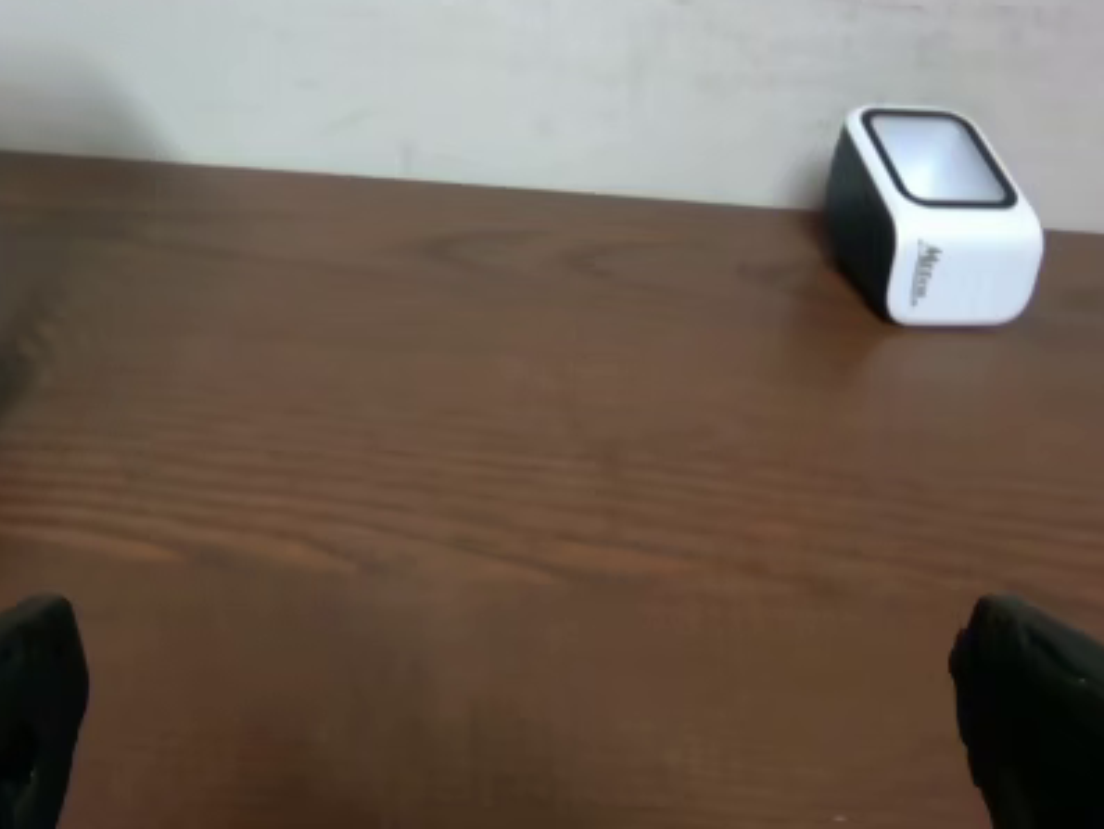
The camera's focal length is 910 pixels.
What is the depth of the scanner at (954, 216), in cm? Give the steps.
Real size ≈ 11.8 cm
Endpoints: (821, 216), (1038, 216)
Size in pixels = 1038 − 821 = 217 px
Distance from the camera = focal length × real size / size in pixels = 910 × 11.8 / 217 = 49.5 cm
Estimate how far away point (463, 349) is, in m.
0.443
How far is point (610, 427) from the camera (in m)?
0.400
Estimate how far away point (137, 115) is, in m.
0.579
